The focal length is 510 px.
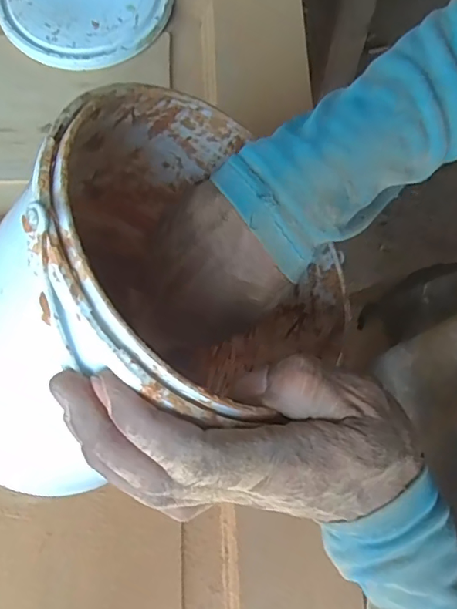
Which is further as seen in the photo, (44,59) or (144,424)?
(44,59)

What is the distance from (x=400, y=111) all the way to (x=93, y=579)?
0.382 metres

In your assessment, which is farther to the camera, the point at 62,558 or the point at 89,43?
the point at 89,43

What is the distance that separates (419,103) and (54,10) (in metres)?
0.429

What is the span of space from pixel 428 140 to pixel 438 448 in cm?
22.9

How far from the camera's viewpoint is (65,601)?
38.9cm

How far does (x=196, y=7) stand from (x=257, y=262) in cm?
40.7

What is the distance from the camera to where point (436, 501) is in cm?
24.7

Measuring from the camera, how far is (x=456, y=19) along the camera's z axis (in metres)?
0.236

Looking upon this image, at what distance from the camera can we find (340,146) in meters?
0.230

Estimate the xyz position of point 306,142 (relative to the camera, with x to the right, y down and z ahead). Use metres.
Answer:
(0.036, -0.076, 0.238)

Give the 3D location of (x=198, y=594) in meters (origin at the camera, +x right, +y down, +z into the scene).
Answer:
(-0.023, 0.221, 0.399)

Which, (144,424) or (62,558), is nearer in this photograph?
(144,424)

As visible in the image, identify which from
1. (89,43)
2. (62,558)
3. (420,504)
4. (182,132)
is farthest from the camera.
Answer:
(89,43)

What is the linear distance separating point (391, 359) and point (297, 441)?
0.274 metres

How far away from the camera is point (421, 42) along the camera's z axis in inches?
9.31

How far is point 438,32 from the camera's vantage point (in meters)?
0.235

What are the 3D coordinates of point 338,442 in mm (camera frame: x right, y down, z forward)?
(45, 56, 210)

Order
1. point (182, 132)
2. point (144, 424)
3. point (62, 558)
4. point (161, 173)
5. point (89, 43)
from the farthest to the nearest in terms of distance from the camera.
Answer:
point (89, 43)
point (62, 558)
point (161, 173)
point (182, 132)
point (144, 424)

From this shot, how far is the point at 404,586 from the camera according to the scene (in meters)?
0.253

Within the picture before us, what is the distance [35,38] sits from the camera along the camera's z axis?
50.1 centimetres

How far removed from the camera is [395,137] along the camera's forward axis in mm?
230

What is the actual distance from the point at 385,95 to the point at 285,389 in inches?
5.57
